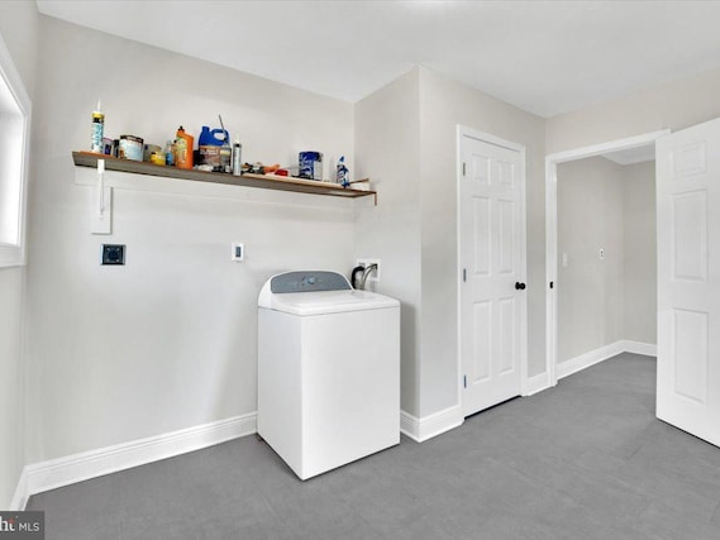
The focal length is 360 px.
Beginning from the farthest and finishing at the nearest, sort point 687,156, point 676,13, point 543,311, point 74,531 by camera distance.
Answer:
point 543,311 → point 687,156 → point 676,13 → point 74,531

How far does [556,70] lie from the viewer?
2467mm

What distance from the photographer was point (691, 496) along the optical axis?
176 centimetres

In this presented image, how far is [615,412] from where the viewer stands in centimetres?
274

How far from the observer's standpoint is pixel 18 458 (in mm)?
1703

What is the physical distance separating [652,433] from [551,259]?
1.47 m

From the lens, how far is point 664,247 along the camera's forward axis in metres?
2.56

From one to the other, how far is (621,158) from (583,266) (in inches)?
59.2

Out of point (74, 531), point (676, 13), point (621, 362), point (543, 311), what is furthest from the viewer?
point (621, 362)

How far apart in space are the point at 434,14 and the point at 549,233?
6.99ft

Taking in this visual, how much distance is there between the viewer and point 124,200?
2044 mm

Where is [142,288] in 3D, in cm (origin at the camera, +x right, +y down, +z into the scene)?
(-125, 11, 209)

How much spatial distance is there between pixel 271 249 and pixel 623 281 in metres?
4.46

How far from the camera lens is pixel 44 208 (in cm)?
186

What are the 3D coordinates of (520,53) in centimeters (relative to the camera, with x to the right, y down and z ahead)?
(101, -135, 227)

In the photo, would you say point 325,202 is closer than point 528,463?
No

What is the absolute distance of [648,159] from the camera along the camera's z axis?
170 inches

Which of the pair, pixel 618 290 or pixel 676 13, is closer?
pixel 676 13

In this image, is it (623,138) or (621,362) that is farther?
(621,362)

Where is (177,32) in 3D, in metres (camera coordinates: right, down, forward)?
(-1.02, -1.33, 2.04)

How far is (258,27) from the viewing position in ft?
6.55

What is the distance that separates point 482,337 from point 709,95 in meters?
2.22

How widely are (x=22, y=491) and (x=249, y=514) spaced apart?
1085 mm
